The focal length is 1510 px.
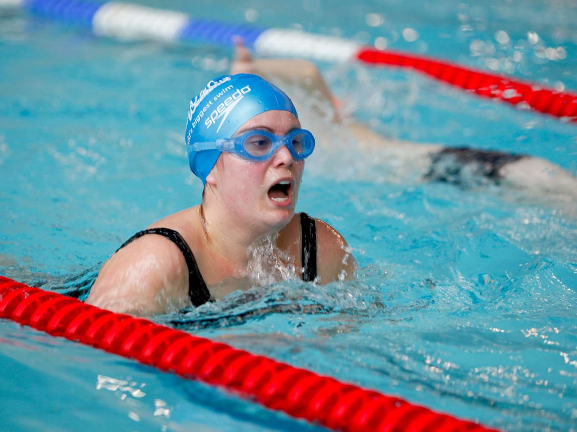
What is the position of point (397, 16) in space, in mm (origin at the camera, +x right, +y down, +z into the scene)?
(1186, -2183, 16442)

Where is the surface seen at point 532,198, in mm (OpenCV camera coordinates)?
(1236, -90, 7634)

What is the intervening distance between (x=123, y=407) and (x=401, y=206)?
13.2 feet

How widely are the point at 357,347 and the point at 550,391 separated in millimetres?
625

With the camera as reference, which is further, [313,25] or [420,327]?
[313,25]

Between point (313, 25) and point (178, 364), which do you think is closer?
point (178, 364)

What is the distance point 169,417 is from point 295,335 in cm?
84

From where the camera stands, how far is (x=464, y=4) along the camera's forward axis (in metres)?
17.0

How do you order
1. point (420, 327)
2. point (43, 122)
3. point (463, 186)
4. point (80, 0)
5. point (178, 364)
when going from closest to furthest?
point (178, 364) → point (420, 327) → point (463, 186) → point (43, 122) → point (80, 0)

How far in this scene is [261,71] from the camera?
925 centimetres

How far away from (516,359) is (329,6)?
13.2 metres

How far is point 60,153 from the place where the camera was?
8999 mm

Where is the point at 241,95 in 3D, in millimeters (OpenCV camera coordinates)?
(-150, -383, 4790)

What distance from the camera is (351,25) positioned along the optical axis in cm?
1586

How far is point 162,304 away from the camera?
4624mm

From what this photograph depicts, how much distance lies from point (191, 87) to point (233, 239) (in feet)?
22.4

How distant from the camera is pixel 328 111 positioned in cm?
919

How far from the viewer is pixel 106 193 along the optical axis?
322 inches

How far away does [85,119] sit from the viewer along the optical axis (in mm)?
10109

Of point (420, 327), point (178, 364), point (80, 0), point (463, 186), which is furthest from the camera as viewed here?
point (80, 0)

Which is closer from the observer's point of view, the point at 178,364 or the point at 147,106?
the point at 178,364

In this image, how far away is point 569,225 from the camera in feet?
23.2

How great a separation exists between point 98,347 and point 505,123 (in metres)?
6.36
